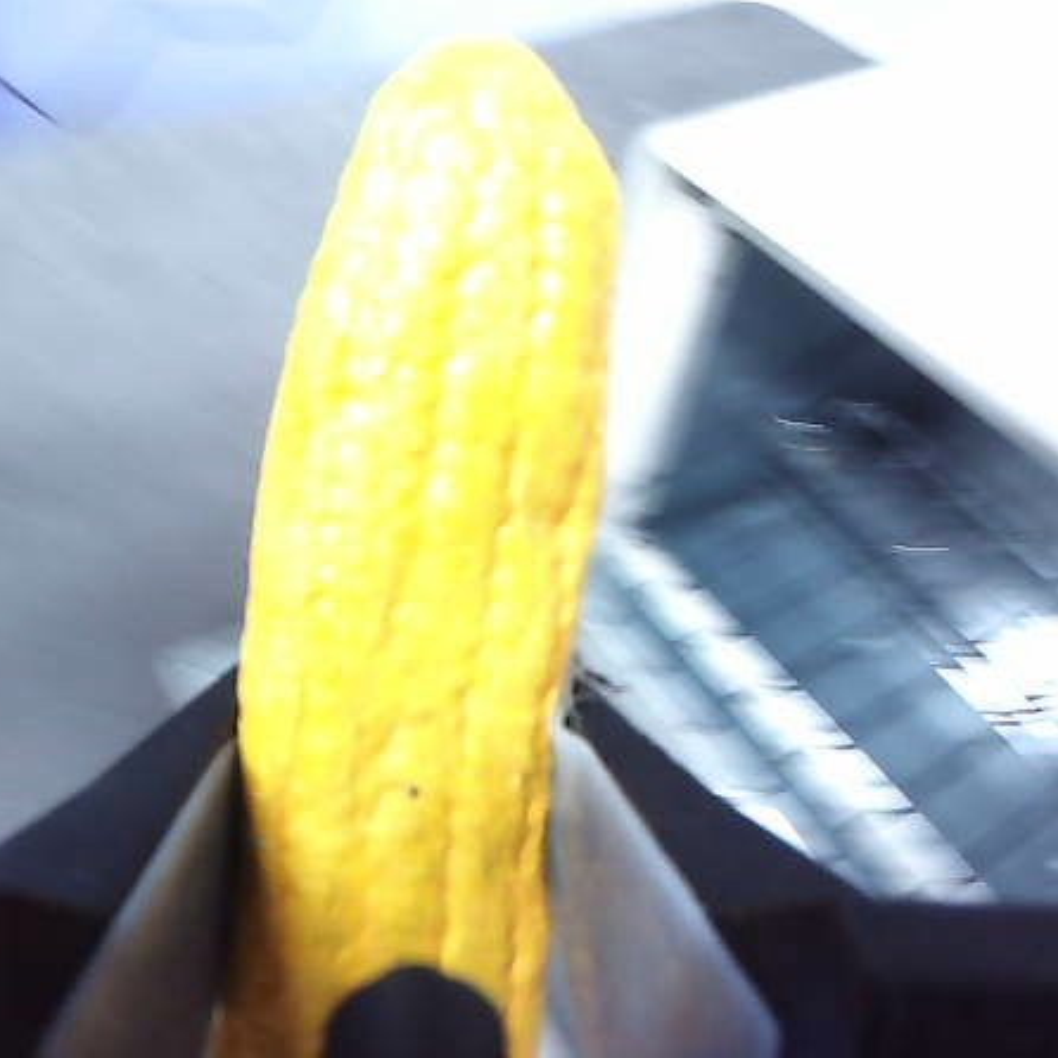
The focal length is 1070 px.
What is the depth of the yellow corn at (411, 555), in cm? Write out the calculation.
True size ~ 3.3 cm
Opposite edges: (251, 536), (581, 576)
Apparent size = sqrt((581 - 251)**2 + (576 - 536)**2) = 332 px
Depth = focal length * true size / apparent size = 1070 * 3.3 / 332 = 10.6 cm
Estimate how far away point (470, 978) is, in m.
0.101
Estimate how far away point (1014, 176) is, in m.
0.302
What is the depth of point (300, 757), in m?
0.101
